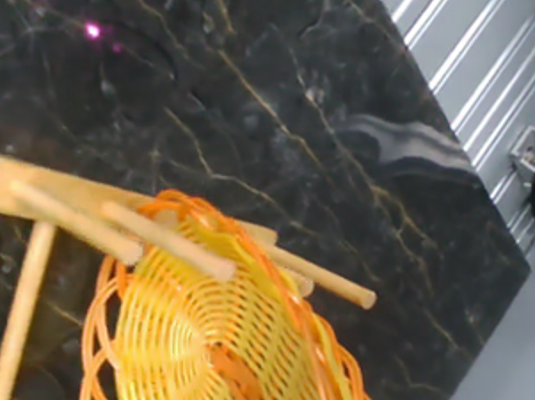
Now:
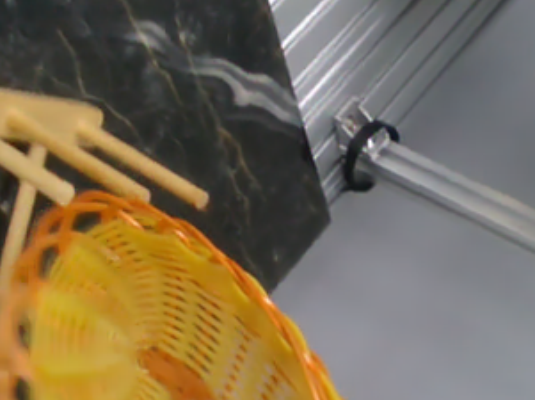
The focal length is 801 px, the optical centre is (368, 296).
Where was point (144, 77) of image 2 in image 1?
[275, 145]
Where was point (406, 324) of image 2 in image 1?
out of view
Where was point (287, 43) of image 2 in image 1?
[435, 82]
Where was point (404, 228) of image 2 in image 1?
out of view
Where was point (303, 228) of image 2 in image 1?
[497, 283]
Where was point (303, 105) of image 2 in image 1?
[469, 147]
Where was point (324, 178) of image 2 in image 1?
[512, 223]
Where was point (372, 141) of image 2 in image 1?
out of view
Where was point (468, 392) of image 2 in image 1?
out of view
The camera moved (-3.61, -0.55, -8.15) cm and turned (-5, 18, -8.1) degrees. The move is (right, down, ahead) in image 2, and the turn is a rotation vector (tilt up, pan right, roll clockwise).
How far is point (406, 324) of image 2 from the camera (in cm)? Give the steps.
Match in image 1: out of view, so can't triangulate
Depth ≈ 89.6 cm
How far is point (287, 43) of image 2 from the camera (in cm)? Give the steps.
Match in image 1: (435, 82)
Lens distortion: small
Corrected for the turn = (435, 82) rotated by (5, -18, 8.1) degrees = (215, -6)
Shift in x = 215 − 287 = -72 px
Pixels from centre = 215 − 368 = -153 px
Depth = (focal length × move right − pixels from centre × move ahead) / shift = (801 × (-3.61) − (-153) × (-8.15)) / (-72) = (-2891.61 − 1246.95) / (-72) = -4138.56 / (-72) = 57.5 cm
